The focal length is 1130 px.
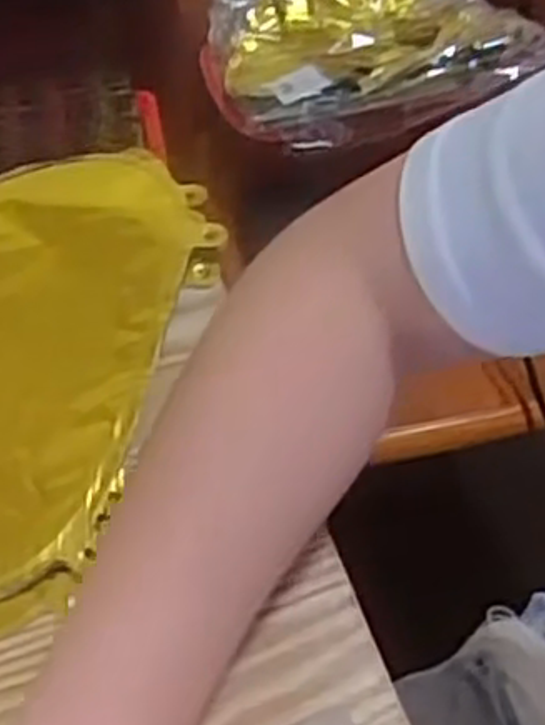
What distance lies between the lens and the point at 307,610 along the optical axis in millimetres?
399

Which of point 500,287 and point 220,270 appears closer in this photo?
point 500,287

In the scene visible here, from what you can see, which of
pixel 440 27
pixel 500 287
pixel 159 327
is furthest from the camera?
pixel 440 27

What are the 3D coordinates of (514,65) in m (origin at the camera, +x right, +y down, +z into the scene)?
(0.198, -0.245, 0.935)

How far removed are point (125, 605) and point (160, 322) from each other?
0.15m

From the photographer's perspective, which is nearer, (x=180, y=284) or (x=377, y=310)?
(x=377, y=310)

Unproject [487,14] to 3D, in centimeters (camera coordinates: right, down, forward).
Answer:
(19.0, -30.9, 100.2)

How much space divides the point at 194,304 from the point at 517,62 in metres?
0.56

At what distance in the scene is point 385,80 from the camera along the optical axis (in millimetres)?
930

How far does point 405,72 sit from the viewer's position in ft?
3.06

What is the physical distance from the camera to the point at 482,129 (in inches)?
14.47

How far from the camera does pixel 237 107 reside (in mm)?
934

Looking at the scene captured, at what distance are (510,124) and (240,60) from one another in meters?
0.67

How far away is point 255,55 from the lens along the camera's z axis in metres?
0.99

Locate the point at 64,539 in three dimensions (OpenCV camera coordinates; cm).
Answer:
(-7.5, 6.3, 40.8)

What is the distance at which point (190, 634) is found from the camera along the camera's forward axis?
349 millimetres

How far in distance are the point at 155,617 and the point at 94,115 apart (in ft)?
2.14

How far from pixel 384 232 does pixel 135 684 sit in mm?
165

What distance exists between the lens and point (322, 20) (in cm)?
101.8

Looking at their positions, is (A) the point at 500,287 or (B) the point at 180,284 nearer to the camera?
(A) the point at 500,287

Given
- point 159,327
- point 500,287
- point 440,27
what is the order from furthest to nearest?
point 440,27 > point 159,327 > point 500,287

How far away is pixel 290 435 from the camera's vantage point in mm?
369

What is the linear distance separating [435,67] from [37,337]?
0.57 m
